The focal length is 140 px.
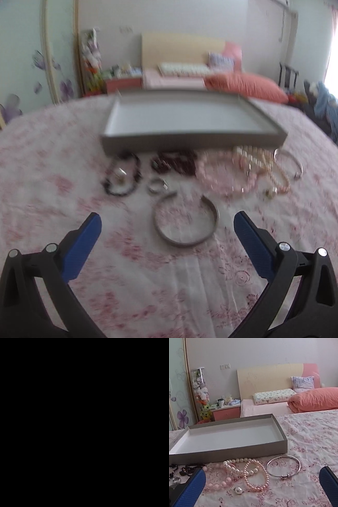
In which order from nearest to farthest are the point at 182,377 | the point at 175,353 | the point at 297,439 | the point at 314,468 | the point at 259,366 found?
the point at 314,468, the point at 297,439, the point at 175,353, the point at 182,377, the point at 259,366

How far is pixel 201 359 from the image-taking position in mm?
2154

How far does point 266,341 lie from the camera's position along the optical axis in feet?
6.944

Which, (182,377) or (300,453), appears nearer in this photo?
(300,453)

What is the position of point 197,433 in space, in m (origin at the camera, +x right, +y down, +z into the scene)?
(-0.207, 0.040, 0.479)

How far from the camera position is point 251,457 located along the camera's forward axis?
0.983ft

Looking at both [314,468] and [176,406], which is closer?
[314,468]

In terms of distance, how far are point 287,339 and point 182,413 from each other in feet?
7.158

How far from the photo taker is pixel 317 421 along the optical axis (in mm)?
446

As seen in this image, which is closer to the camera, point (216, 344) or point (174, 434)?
point (174, 434)

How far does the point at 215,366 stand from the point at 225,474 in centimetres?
232.8

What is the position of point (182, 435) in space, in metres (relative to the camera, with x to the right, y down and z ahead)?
(-0.248, 0.044, 0.429)

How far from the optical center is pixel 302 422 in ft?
1.511

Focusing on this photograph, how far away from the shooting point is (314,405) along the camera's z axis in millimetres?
1195

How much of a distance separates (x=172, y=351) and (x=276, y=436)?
2.107m

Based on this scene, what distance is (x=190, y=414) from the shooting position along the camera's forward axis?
7.171 feet

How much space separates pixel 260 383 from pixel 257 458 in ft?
6.989

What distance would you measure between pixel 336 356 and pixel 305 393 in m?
1.790

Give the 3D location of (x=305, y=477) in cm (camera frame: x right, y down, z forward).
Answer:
(9.1, 9.8, 21.7)

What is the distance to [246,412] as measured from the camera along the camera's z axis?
173.1 cm

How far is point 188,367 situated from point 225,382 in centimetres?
77.5

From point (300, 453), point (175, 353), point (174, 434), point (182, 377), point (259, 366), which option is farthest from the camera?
point (259, 366)

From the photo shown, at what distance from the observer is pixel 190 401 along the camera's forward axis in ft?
7.324
